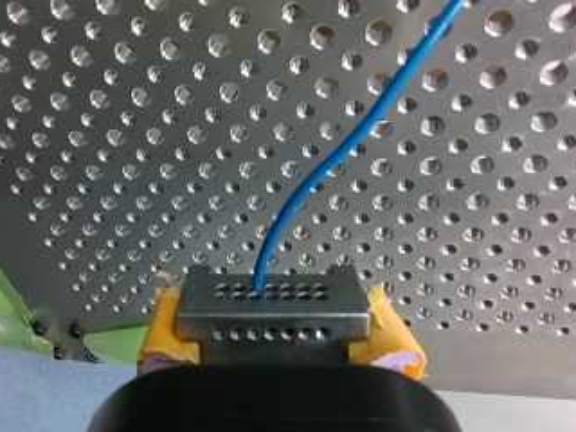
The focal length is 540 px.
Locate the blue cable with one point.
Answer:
[328, 166]

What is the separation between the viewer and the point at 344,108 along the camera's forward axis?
0.734 ft

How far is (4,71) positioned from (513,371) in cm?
31.5

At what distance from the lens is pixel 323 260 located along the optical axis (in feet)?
0.95

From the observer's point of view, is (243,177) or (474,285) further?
(474,285)

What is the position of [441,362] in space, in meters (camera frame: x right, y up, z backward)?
(0.093, -0.089, -0.331)

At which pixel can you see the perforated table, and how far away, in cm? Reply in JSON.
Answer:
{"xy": [103, 135], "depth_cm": 25.2}

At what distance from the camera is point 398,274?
0.28 meters

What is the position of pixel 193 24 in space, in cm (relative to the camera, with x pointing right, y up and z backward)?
(-3.6, 7.3, -20.9)

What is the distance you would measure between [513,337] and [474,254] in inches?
2.76

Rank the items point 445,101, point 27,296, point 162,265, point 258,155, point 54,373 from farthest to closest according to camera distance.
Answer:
point 54,373 > point 27,296 > point 162,265 > point 258,155 > point 445,101

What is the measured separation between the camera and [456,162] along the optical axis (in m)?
0.23

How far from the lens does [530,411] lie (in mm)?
364

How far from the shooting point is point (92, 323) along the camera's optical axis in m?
0.37

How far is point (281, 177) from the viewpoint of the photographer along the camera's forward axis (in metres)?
0.25

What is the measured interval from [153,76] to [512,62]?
139 mm

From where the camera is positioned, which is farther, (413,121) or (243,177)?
(243,177)

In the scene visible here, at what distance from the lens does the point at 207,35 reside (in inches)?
8.30

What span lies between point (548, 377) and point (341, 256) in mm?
149
